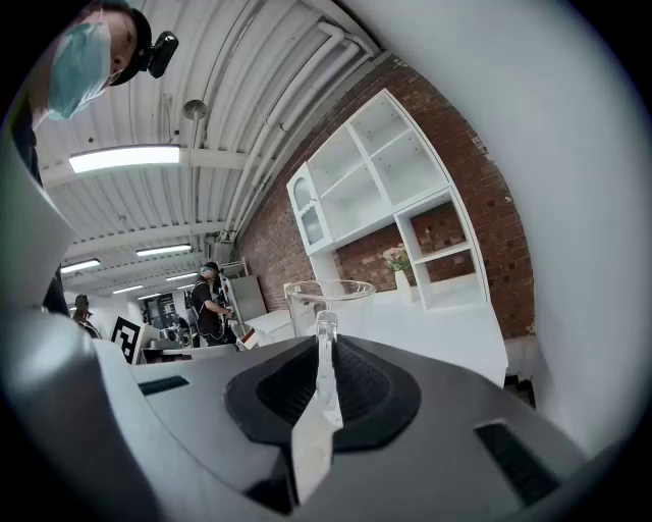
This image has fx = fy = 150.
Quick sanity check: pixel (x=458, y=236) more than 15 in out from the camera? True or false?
true

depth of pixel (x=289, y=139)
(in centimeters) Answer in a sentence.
The distance between the lens and pixel (x=289, y=139) is 142.6 cm.

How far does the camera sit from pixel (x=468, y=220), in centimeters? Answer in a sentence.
Pixel (x=468, y=220) is at a depth of 48.0 cm.

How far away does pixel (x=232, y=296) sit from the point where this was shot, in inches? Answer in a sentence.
The z-distance from the camera to pixel (x=232, y=296) is 100.7 in.

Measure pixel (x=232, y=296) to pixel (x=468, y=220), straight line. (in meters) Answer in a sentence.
Going straight from pixel (x=232, y=296) to pixel (x=468, y=220) covers 3.214 m.

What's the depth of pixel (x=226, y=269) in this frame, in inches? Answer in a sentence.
From the lens, pixel (x=226, y=269) is about 130.1 in away.

